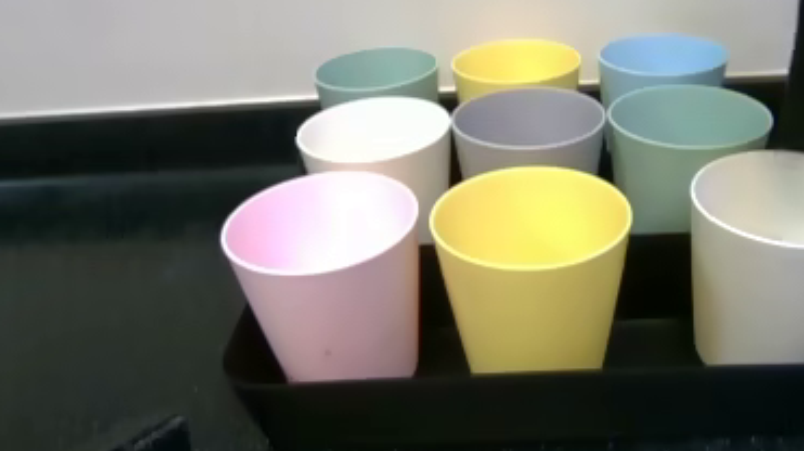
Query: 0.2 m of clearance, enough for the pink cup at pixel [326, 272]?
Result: Yes.
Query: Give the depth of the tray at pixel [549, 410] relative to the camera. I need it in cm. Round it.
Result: Approximately 28 cm.
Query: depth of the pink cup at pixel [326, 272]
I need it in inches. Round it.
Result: Approximately 10 in.
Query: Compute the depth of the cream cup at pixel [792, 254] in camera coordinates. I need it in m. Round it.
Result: Approximately 0.25 m.
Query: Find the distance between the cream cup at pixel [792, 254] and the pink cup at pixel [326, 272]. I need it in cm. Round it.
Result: Approximately 17 cm.
